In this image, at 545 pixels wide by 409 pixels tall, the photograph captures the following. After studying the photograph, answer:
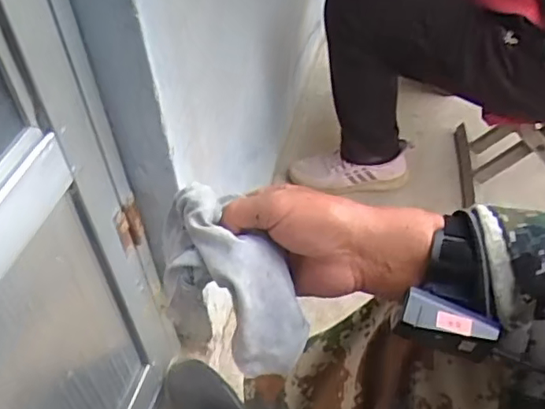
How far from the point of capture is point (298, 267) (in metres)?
0.478

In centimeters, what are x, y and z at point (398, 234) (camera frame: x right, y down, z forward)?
(9.3, 2.2, 45.2)

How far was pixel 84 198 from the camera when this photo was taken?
2.131 ft

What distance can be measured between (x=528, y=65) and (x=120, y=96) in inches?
26.70

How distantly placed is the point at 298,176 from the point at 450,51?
16.40 inches

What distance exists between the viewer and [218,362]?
1.023 meters

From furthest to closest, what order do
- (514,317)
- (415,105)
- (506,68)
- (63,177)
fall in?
(415,105), (506,68), (63,177), (514,317)

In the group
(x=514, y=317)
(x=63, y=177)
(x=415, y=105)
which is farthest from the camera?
(x=415, y=105)

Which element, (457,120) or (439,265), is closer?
(439,265)

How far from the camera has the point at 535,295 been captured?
41.9 centimetres

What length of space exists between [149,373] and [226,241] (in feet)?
1.644

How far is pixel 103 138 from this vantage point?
67.6 centimetres

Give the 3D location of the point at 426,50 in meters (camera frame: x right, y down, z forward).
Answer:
(0.257, -0.258, 1.027)

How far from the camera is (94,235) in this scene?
0.692m

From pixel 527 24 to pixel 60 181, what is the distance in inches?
28.86

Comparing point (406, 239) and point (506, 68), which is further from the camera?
point (506, 68)

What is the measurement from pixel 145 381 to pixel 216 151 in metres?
0.397

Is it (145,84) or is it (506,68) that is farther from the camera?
(506,68)

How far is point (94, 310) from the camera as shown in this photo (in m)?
0.732

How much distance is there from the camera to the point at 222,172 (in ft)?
3.599

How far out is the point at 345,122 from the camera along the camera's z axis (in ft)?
3.932

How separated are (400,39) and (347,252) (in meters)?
0.613

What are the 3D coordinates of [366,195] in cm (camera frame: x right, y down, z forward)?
(20.4, -1.9, 133.2)
